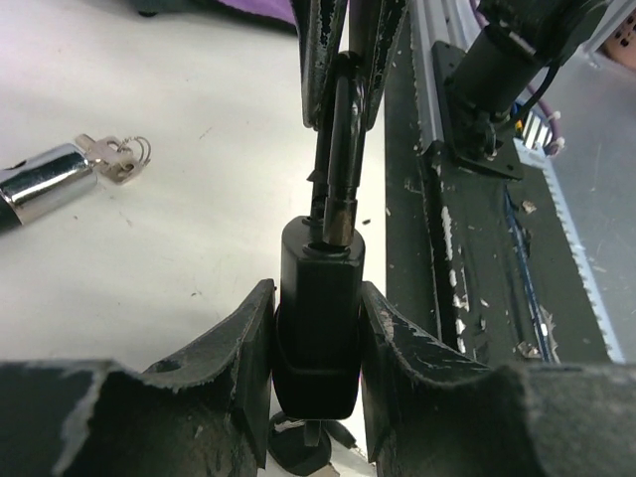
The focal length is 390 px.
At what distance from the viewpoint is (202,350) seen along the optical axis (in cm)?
8.4

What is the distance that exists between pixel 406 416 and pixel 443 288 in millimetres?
200

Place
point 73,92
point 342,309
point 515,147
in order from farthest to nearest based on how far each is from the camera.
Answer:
point 515,147 → point 73,92 → point 342,309

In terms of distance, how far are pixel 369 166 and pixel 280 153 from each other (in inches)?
2.65

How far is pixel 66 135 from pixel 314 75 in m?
0.188

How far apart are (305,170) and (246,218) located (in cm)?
6.0

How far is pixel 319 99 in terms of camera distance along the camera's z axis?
106 millimetres

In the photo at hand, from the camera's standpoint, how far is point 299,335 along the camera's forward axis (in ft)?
0.347

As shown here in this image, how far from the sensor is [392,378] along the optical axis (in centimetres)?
7.8

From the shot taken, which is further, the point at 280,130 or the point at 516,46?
the point at 516,46

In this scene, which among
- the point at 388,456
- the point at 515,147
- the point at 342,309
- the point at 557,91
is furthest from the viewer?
the point at 557,91

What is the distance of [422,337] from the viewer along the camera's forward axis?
0.091 metres

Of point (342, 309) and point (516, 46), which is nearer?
point (342, 309)

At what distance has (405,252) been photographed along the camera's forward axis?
0.275 m

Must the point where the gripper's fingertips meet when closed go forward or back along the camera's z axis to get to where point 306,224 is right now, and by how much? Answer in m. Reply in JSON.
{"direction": "back", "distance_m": 0.031}

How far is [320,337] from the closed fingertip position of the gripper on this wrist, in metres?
0.044

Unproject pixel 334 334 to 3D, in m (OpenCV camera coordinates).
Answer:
(0.003, 0.027, 0.107)

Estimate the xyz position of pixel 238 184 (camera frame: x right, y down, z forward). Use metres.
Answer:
(-0.053, -0.033, 0.240)

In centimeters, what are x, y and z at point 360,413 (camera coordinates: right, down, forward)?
(1.7, 8.5, 18.6)

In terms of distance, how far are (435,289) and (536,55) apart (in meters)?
0.206

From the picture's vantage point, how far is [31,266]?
175 mm

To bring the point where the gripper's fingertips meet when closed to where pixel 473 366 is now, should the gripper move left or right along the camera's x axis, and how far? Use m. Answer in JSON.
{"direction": "right", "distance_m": 0.030}

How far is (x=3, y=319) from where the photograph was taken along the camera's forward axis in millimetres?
160

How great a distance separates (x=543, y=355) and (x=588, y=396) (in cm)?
24.0

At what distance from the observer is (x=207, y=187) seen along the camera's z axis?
23.1 cm

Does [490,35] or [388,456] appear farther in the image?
[490,35]

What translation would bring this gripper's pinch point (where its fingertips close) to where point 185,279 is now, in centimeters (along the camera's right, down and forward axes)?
(-6.8, 0.2, 4.6)
